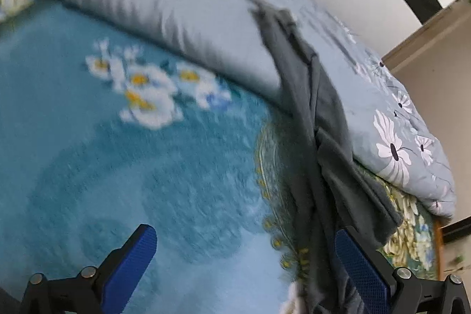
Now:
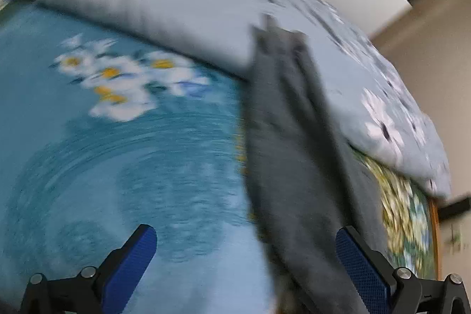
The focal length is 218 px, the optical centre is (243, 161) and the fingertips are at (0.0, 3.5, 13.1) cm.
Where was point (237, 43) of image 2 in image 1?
[258, 61]
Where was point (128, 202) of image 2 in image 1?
[153, 204]
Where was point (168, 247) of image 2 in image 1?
[189, 248]
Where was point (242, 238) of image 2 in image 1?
[258, 245]
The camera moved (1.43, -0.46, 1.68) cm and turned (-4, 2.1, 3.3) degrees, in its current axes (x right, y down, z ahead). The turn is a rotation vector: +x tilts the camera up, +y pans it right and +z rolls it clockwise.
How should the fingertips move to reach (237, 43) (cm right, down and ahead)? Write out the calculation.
Same point in image 1: (258, 61)
Lens distortion: too large to triangulate
Estimated depth ≈ 28.9 cm
Right of the camera ≈ -0.9 cm
Down from the camera ≈ -17.6 cm
From the fingertips = (right, down, depth) - fingertips = (-0.9, -17.6, 28.9) - (0.0, 3.5, 13.1) = (-0.9, -21.1, 15.8) cm
Would closing now pinch that exact spot? no
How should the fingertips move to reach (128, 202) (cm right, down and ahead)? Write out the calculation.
Same point in image 1: (153, 204)
Lens distortion: too large to triangulate
Estimated depth ≈ 17.9 cm
Right of the camera ≈ -10.6 cm
Down from the camera ≈ 3.8 cm
From the fingertips = (right, down, depth) - fingertips = (-10.6, 3.8, 17.9) - (0.0, 3.5, 13.1) = (-10.6, 0.3, 4.8) cm
Would closing now pinch that exact spot? no
